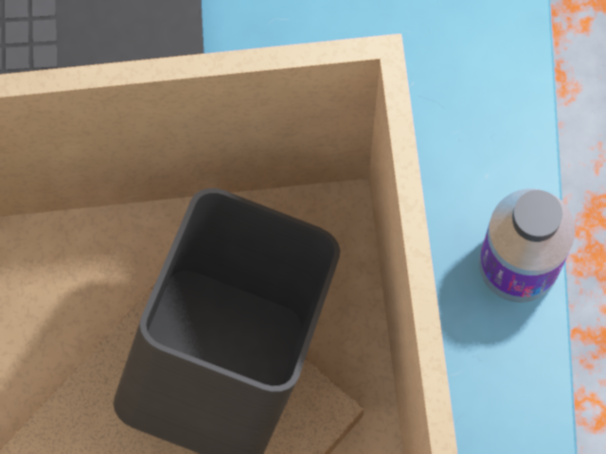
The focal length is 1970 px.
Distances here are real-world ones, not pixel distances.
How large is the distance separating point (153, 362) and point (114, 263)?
184 mm

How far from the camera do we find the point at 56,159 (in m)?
1.236

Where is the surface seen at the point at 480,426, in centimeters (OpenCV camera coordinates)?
(11.6, 13.1, 129.3)

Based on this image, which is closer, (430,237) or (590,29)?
(430,237)

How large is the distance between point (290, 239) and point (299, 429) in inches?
4.86

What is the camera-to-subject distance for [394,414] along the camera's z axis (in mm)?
1293

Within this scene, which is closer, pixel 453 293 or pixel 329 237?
pixel 329 237

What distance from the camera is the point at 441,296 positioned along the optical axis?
131.9cm

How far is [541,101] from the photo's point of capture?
1360 mm

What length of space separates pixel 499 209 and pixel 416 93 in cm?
14.6

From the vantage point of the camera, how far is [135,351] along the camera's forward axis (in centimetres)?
115.9

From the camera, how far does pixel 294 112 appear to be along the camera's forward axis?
1202 millimetres

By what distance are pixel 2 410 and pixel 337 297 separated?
0.233 metres

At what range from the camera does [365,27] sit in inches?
54.19

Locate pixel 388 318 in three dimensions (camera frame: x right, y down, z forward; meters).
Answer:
(0.056, 0.060, 1.289)

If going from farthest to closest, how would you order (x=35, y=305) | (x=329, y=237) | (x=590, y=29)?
(x=590, y=29)
(x=35, y=305)
(x=329, y=237)

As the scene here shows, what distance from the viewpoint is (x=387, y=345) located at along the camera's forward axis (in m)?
1.306
